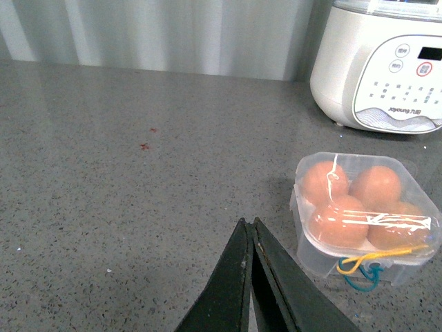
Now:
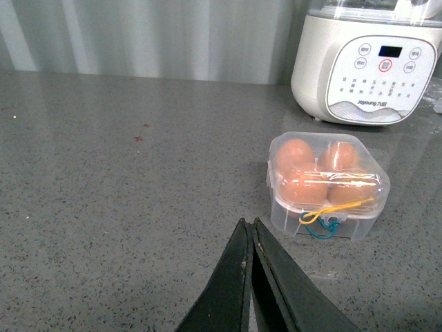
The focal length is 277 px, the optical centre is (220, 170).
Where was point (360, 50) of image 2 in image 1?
[397, 51]
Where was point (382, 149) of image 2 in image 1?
[414, 162]
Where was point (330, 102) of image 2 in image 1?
[357, 108]
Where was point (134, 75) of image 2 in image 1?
[139, 68]
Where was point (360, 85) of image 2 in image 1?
[393, 90]
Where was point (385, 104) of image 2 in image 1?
[419, 111]
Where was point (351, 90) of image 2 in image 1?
[382, 96]
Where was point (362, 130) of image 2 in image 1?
[389, 138]
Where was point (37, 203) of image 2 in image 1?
[30, 230]
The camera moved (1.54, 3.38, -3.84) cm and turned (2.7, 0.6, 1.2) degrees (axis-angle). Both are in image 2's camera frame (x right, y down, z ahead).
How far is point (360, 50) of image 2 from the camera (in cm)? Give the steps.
Same point in image 1: (397, 51)
Lens distortion: small
Without the rotation = (397, 51) rotated by (-2.7, -0.6, -1.2) degrees = (387, 63)
Shift in x = 387 − 360 = 27 px
Pixels from centre = 387 − 220 = 167 px
Depth = (focal length × move right − pixels from centre × move ahead) / shift = (277 × 1.54 − 167 × (-3.84)) / 27 = (426.58 − (-641.28)) / 27 = 1067.86 / 27 = 39.6 cm
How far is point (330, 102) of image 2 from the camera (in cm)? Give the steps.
Same point in image 1: (357, 108)
Lens distortion: small
Without the rotation = (357, 108) rotated by (-2.7, -0.6, -1.2) degrees = (351, 119)
Shift in x = 351 − 330 = 21 px
Pixels from centre = 351 − 220 = 131 px
Depth = (focal length × move right − pixels from centre × move ahead) / shift = (277 × 1.54 − 131 × (-3.84)) / 21 = (426.58 − (-503.04)) / 21 = 929.62 / 21 = 44.3 cm
